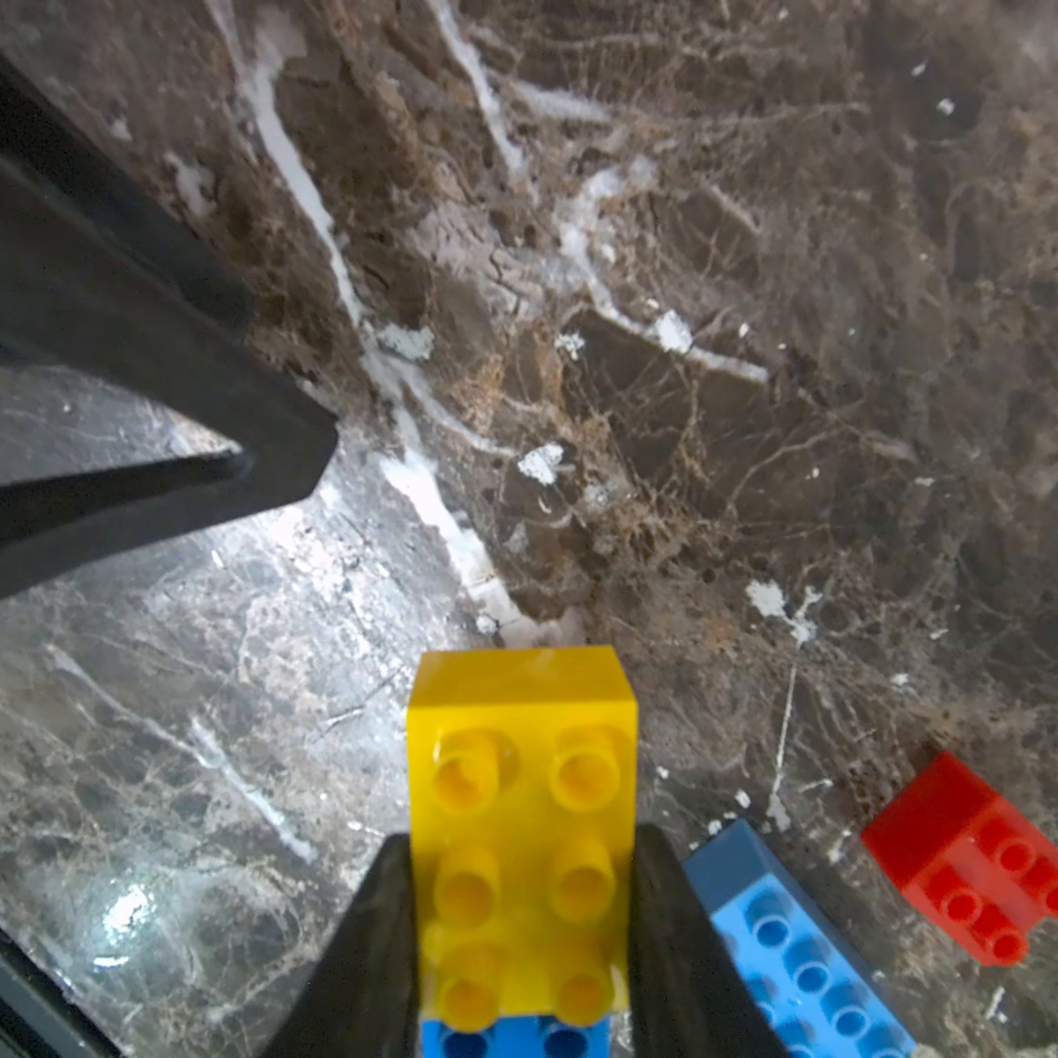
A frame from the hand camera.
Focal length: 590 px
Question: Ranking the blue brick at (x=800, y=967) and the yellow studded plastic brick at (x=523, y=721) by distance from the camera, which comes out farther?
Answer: the blue brick

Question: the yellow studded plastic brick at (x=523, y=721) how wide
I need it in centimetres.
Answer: 3.1 centimetres

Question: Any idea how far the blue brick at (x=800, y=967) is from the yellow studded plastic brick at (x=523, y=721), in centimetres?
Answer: 11.3 centimetres

